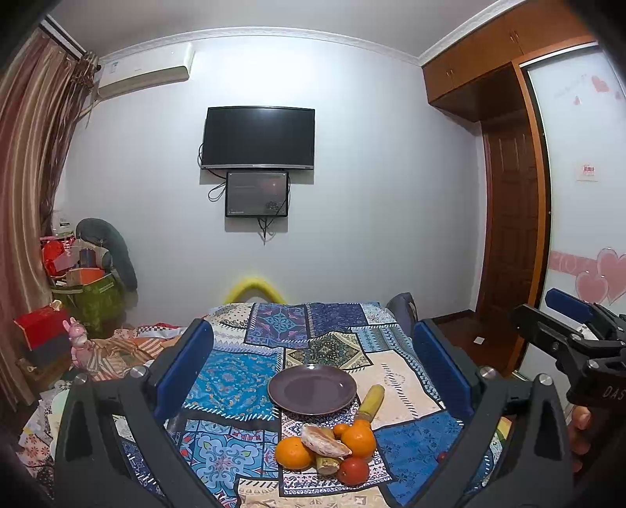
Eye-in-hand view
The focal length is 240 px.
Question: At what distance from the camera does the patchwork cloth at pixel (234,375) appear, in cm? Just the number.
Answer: 49.5

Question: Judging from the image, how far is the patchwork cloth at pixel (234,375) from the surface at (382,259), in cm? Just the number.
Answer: 143.4

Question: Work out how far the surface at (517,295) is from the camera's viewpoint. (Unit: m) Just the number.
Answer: 1.487

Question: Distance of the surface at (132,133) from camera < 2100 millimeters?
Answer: Yes

